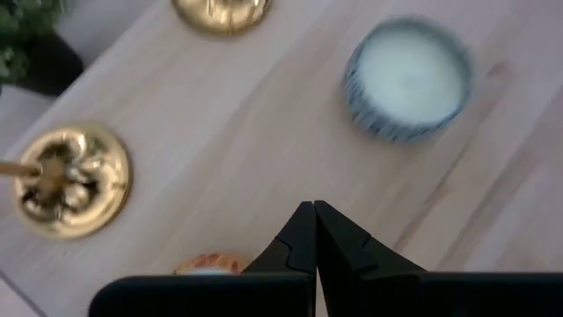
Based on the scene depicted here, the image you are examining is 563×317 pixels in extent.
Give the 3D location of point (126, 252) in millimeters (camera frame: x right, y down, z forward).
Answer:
(-87, 50, 156)

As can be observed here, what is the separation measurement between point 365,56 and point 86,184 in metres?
0.163

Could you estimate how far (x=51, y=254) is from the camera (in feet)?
0.510

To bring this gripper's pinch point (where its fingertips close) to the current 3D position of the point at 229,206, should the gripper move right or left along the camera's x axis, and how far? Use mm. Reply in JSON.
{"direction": "left", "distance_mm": 41}

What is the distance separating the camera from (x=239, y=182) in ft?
0.539

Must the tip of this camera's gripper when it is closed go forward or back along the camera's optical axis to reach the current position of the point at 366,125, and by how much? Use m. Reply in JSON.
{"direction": "forward", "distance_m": 0.041}

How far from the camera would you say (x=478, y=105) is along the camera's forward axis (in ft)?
1.074

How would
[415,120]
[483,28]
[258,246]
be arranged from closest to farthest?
[415,120] → [258,246] → [483,28]

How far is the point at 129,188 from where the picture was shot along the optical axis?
162 millimetres

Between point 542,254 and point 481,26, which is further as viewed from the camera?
point 481,26

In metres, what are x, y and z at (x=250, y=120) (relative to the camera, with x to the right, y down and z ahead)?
(-0.020, -0.025, 0.171)

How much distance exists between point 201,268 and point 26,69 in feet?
0.709

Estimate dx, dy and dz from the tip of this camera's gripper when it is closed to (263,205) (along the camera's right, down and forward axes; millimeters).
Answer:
(-22, 6, 53)

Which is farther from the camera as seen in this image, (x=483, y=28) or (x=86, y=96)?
(x=483, y=28)

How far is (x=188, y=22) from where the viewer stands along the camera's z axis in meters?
0.178

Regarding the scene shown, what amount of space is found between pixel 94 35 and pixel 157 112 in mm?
255

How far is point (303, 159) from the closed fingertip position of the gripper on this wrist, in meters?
0.061

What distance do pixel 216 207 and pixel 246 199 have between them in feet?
0.057

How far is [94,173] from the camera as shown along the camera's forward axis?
15.5 cm

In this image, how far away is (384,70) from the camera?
5.83 inches

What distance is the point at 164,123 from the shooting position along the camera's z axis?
0.556ft

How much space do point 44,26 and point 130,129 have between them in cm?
13.0

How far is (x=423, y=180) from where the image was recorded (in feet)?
1.022

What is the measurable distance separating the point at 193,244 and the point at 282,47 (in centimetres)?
13.0

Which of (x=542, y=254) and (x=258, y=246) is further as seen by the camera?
(x=542, y=254)

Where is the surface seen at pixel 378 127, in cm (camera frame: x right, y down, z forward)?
(4.9, -1.8, 14.6)

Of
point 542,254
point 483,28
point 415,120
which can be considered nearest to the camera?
point 415,120
